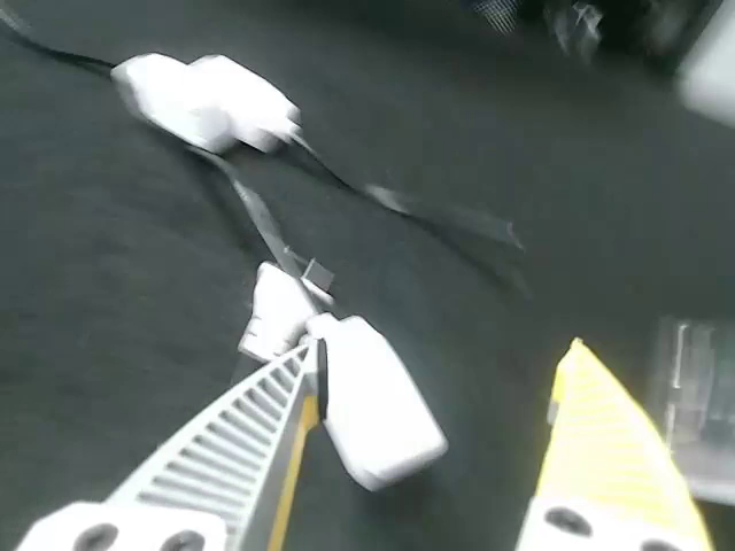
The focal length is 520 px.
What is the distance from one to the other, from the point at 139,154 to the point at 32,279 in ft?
0.277

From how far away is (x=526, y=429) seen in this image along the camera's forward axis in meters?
0.206

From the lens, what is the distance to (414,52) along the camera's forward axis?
14.37 inches

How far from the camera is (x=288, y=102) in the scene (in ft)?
0.987

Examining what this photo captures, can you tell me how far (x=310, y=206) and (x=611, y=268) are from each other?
0.156 m

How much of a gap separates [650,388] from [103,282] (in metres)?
0.236

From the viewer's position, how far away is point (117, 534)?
0.069 m

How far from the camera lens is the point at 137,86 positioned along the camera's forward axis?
10.12 inches

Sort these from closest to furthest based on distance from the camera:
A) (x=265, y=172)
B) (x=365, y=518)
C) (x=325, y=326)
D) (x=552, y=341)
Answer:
1. (x=365, y=518)
2. (x=325, y=326)
3. (x=552, y=341)
4. (x=265, y=172)

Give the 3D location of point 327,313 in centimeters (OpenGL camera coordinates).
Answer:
(-1.1, -1.9, -22.1)

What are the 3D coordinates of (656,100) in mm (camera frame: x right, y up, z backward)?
(217, 122, -376)

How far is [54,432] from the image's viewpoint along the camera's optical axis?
7.04 inches

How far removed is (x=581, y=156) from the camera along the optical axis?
1.055ft

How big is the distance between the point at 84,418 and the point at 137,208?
10.1 centimetres

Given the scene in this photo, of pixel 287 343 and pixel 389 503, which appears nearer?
pixel 389 503

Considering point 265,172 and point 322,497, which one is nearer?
point 322,497

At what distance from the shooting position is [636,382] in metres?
0.227

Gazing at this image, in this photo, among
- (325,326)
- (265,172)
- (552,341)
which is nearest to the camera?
(325,326)

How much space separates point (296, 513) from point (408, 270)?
11.7 cm

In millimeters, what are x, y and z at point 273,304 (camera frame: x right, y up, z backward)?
(-33, -14, -210)

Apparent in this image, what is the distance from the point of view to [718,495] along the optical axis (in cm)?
20.1

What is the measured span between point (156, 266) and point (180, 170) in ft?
0.200

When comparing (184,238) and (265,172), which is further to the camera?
(265,172)
